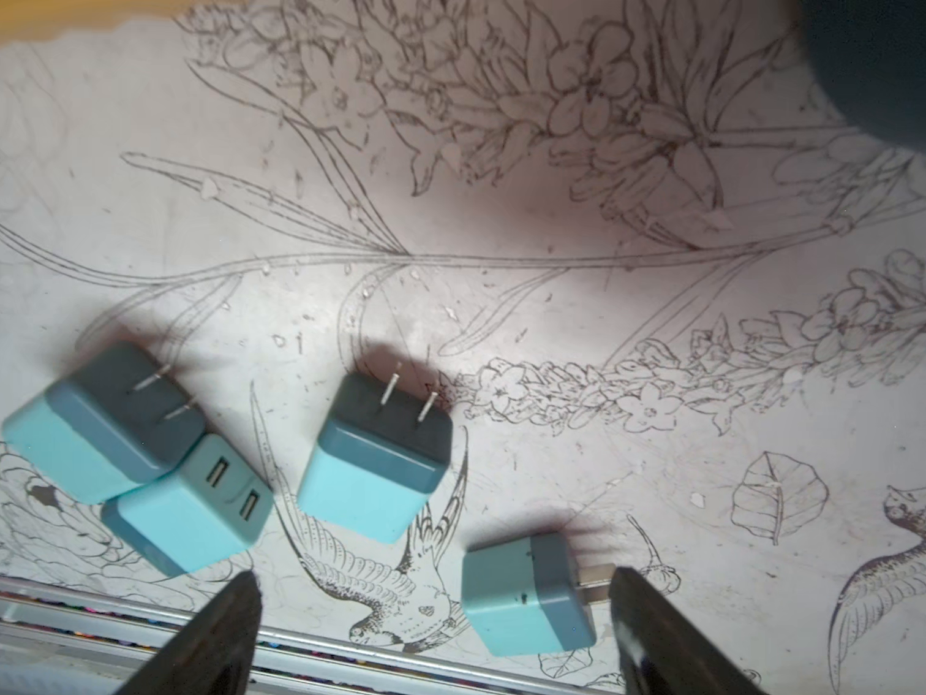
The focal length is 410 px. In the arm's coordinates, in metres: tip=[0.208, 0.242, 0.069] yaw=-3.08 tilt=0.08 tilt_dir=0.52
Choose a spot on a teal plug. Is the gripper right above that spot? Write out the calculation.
Teal plug: at (377, 466)
Where the gripper would land: (448, 467)
Offset right in the picture ≈ -0.022 m
Offset up in the picture ≈ 0.003 m
Picture right, in the arm's axes = (cos(yaw), sin(yaw)) = (cos(-3.08), sin(-3.08)) = (-0.998, -0.062)
Picture up, in the arm's axes = (-sin(yaw), cos(yaw)) = (0.062, -0.998)
Move = offset right · picture right + offset up · picture up = -0.022 · (-0.998, -0.062) + 0.003 · (0.062, -0.998) = (0.022, -0.002) m
New position = tip + move = (0.208, 0.242) + (0.022, -0.002) = (0.230, 0.240) m
Distance to move = √(0.022² + (-0.002)²) = 0.022 m
Lined up (within 0.02 m)? 0.022 ≥ 0.02, so no
